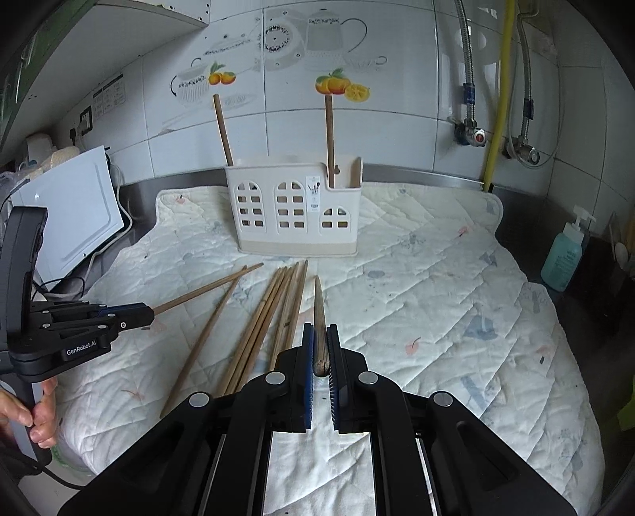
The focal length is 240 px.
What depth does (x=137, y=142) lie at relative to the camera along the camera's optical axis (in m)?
0.448

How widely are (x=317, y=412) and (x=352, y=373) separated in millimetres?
126

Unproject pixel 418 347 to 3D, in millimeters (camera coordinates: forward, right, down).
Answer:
(227, 104, 80)

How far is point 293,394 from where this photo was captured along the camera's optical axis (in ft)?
0.233

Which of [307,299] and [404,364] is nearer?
[404,364]

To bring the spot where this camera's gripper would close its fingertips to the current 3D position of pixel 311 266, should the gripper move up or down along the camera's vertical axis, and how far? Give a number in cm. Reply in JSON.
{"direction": "up", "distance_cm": 4.2}

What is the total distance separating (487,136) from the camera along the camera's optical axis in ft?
1.133

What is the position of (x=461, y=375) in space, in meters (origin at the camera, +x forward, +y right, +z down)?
(0.191, 0.140, 0.102)

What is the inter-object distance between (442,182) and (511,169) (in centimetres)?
18.6

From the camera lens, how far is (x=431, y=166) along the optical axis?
414 millimetres

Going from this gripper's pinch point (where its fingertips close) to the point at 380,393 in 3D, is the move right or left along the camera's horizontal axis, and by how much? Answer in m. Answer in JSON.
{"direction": "right", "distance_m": 0.018}

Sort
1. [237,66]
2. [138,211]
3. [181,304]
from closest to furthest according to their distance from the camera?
1. [181,304]
2. [237,66]
3. [138,211]

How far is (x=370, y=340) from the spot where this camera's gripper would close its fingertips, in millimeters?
127

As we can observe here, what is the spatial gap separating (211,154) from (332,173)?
33.1cm

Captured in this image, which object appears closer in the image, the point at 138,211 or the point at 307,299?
the point at 307,299

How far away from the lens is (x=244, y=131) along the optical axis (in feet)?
1.400

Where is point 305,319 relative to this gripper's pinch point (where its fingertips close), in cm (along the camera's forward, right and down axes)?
(13.9, -1.4, 1.8)

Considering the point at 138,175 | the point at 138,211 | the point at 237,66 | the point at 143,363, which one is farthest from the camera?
the point at 138,211

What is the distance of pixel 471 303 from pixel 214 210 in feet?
1.669

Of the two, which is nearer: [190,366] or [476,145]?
[190,366]

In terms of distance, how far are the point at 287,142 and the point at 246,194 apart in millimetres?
183

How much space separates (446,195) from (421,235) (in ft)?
0.314

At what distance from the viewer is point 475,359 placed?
0.667ft

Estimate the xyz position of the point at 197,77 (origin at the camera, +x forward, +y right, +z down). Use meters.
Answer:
(0.353, -0.255, -0.412)

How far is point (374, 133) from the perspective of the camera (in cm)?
39.8

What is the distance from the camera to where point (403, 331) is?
246 mm

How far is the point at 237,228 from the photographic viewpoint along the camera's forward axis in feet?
1.206
